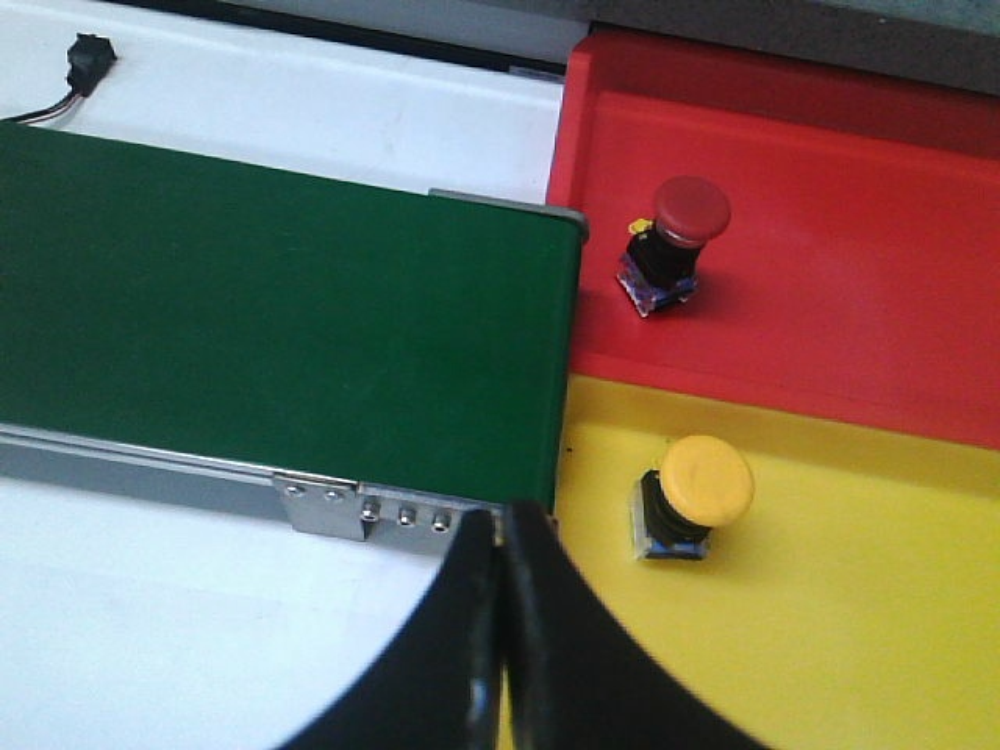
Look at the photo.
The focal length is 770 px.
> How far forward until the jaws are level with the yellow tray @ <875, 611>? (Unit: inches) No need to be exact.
8 in
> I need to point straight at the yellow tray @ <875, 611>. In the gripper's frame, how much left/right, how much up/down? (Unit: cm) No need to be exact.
right: 17 cm; down: 17 cm
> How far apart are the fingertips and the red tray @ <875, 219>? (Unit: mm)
448 mm
